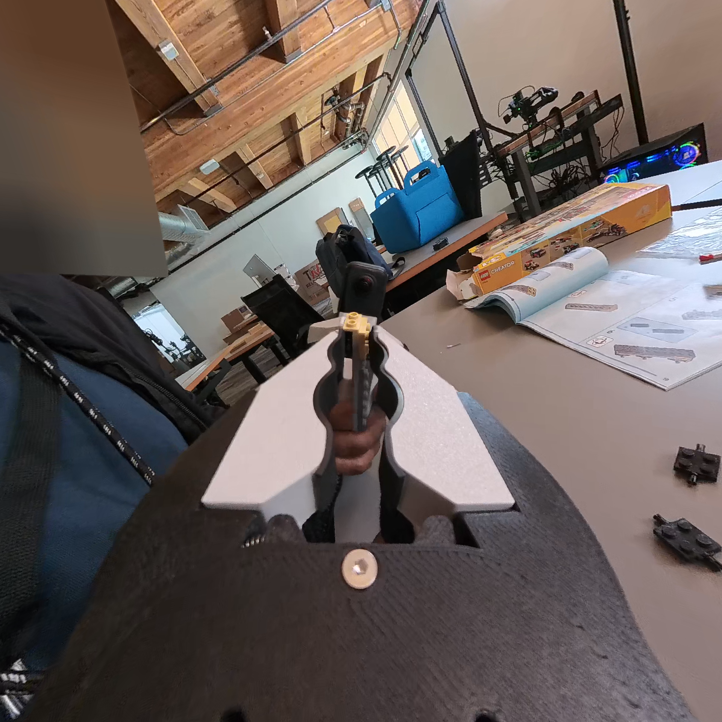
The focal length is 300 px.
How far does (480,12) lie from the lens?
305.8 centimetres

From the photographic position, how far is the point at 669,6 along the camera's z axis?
6.330ft

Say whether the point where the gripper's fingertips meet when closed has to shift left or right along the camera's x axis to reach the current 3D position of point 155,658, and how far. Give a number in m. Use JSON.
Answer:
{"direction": "left", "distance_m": 0.026}

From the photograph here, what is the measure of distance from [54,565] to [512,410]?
1.046 ft

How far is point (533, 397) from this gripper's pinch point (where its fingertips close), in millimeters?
208

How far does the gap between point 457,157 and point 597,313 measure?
1442 mm

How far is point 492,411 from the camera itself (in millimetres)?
290

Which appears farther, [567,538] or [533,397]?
[533,397]

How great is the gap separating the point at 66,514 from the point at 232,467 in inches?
6.40

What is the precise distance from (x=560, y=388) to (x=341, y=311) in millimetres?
216

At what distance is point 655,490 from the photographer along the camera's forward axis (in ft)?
0.562

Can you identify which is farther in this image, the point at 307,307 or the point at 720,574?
the point at 307,307

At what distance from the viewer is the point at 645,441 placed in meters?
0.196

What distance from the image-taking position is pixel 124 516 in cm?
18.0

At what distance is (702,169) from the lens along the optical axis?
20.03 inches

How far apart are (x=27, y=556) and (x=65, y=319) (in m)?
0.181

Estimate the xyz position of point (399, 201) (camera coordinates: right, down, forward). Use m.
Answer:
(0.178, -0.744, 1.411)

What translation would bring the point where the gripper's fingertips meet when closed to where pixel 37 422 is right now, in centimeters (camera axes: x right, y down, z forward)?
(-18.2, 5.0, 1.9)

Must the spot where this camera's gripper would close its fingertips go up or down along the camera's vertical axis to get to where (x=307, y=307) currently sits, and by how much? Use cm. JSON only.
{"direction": "up", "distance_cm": 25.6}

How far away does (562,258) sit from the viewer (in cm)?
40.1

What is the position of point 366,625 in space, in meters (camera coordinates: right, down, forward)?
(0.001, 0.039, 0.045)

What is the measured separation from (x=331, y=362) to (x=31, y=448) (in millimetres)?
178

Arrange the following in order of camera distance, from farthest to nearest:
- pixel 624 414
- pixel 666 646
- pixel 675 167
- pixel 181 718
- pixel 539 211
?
pixel 539 211 > pixel 675 167 > pixel 624 414 > pixel 666 646 > pixel 181 718

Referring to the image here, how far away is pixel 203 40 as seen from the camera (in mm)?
3262

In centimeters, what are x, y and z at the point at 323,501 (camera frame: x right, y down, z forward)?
(-0.9, 3.5, 7.6)

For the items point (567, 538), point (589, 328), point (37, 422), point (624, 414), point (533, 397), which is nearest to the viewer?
point (567, 538)

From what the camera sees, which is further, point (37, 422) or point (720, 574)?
point (37, 422)
